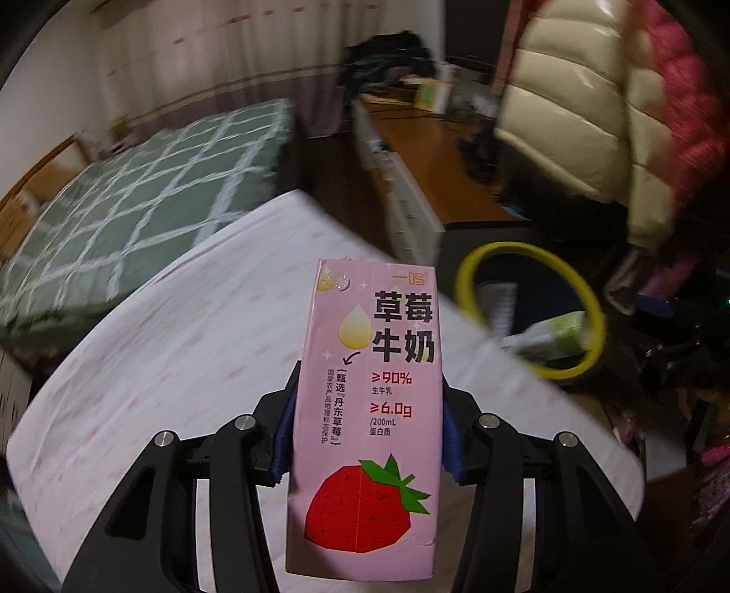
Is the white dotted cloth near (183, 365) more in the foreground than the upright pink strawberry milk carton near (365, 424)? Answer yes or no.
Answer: No.
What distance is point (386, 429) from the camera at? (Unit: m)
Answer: Around 0.08 m.
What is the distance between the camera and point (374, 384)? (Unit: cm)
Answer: Around 9 cm.
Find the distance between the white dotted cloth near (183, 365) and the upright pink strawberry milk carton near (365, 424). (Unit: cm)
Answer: Around 22 cm.
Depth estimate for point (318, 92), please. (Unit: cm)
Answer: Around 208 cm.
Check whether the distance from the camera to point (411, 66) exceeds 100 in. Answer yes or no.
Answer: No.
